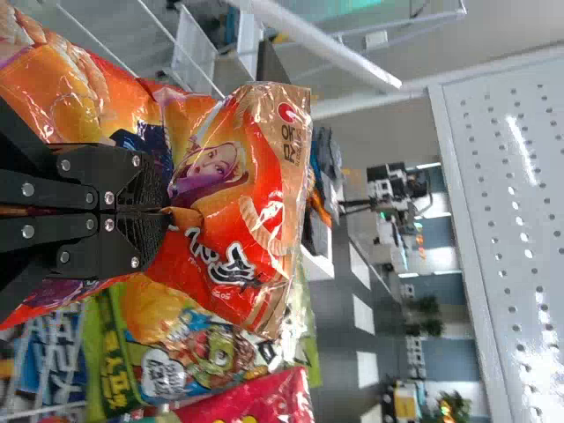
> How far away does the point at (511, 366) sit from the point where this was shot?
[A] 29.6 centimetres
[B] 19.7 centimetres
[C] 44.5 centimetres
[A]
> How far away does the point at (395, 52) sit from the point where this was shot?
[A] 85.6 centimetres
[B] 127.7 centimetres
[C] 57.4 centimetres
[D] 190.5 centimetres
[D]
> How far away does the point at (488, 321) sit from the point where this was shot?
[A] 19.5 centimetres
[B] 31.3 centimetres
[B]
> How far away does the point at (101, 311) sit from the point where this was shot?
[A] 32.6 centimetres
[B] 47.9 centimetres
[A]
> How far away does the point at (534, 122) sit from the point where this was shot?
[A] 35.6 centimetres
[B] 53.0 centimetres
[A]
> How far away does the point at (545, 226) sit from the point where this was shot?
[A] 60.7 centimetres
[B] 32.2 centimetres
[B]
